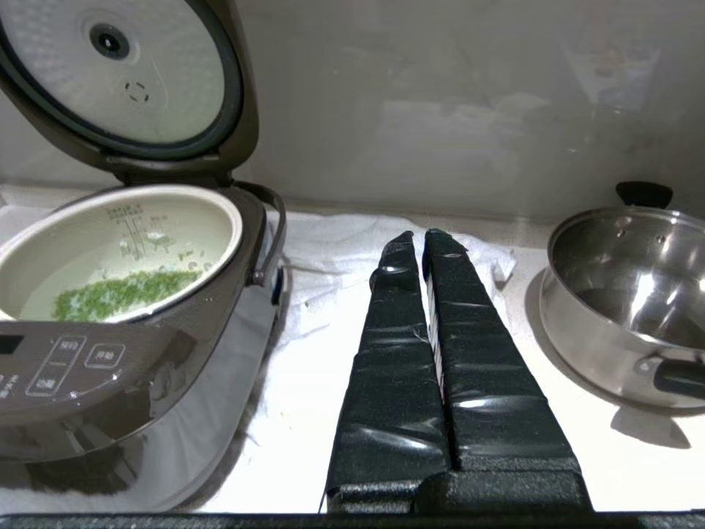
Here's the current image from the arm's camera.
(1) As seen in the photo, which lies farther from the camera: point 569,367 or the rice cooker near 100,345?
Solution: point 569,367
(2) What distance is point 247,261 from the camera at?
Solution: around 45.7cm
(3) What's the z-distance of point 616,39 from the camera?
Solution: around 53.0cm
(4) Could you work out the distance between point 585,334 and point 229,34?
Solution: around 45.0cm
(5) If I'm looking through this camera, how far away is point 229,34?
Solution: around 44.1cm
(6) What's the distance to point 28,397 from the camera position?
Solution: around 29.0cm
